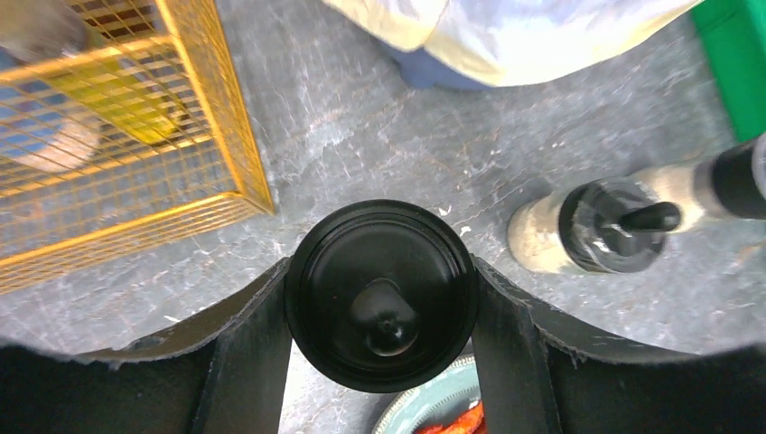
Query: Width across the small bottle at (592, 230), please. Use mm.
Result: About 57 mm.
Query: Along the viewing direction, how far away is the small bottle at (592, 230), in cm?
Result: About 23.7 cm.
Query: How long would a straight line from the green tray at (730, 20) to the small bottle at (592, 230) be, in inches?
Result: About 11.4 in.
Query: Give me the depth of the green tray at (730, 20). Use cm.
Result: About 35.2 cm.
